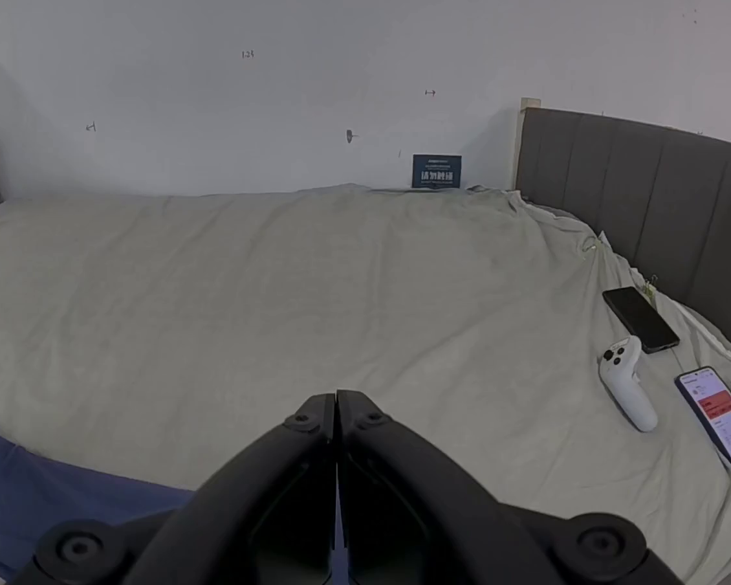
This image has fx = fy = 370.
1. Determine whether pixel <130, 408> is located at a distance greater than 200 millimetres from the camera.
yes
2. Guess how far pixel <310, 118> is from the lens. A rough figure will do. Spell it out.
one thousand ninety-nine millimetres
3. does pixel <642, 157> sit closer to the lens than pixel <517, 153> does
yes
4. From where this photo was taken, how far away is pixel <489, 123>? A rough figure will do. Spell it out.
one thousand one hundred fifty-four millimetres
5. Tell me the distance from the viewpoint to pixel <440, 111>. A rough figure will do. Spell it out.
one thousand one hundred twenty-four millimetres
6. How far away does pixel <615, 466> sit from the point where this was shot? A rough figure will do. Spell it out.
three hundred two millimetres
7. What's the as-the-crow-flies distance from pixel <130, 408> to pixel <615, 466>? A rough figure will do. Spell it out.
five hundred eighteen millimetres
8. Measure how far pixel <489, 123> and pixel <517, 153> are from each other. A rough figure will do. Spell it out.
one hundred forty-four millimetres
